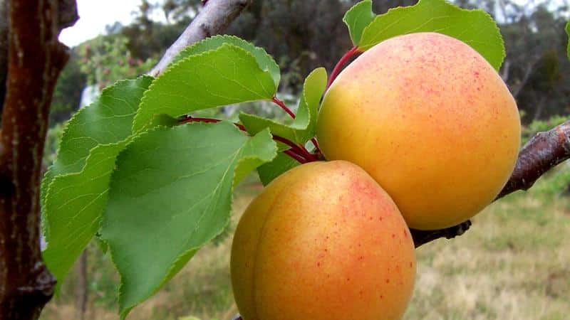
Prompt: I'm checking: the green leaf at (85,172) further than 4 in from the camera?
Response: Yes.

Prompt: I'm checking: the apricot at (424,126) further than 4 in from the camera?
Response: Yes.

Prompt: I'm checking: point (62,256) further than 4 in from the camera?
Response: Yes.

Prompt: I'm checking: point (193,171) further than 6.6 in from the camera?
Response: Yes.

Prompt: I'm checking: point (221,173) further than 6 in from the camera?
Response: Yes.

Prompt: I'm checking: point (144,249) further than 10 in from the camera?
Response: No.

